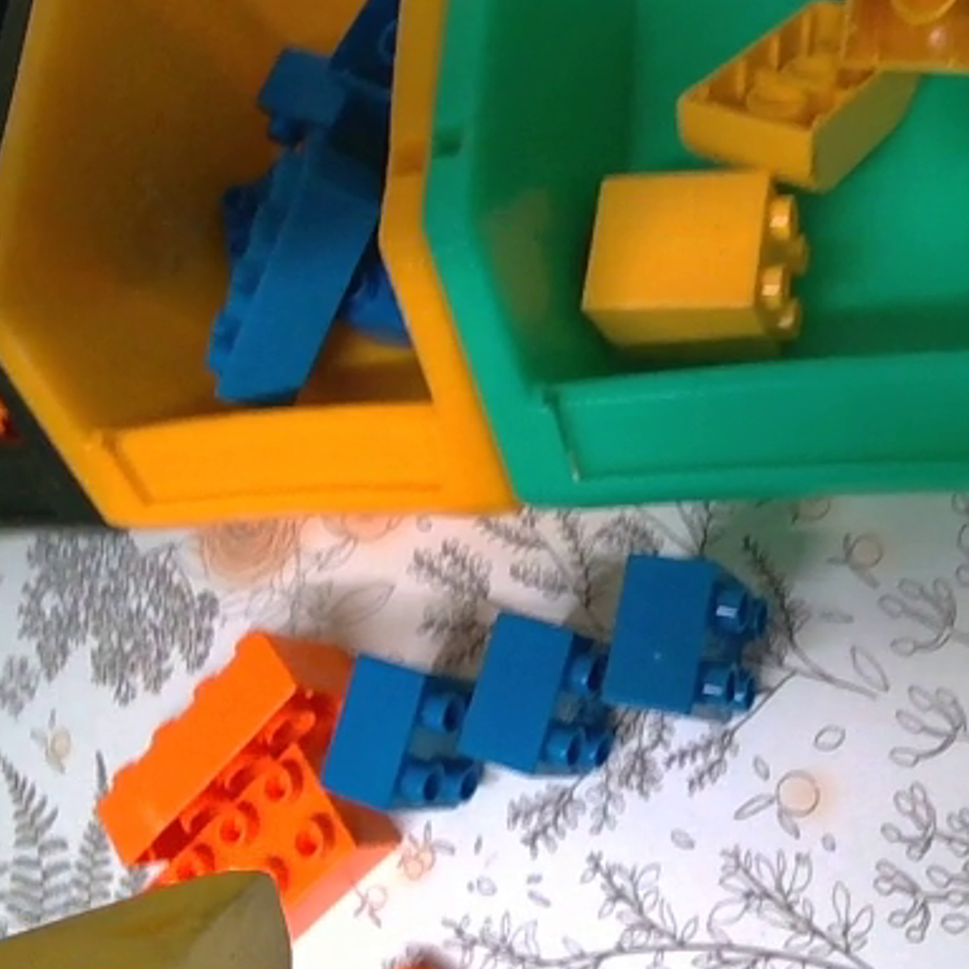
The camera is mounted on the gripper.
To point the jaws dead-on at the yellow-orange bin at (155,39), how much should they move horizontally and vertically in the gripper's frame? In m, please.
Left: 0.126 metres, then up: 0.082 metres.

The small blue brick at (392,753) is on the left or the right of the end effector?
Left.

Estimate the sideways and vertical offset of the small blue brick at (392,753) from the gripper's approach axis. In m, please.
Left: 0.050 metres, then down: 0.062 metres.

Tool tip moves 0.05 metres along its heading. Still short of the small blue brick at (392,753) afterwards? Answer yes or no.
Yes.

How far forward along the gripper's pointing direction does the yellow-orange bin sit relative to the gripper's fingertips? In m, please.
0.229 metres.

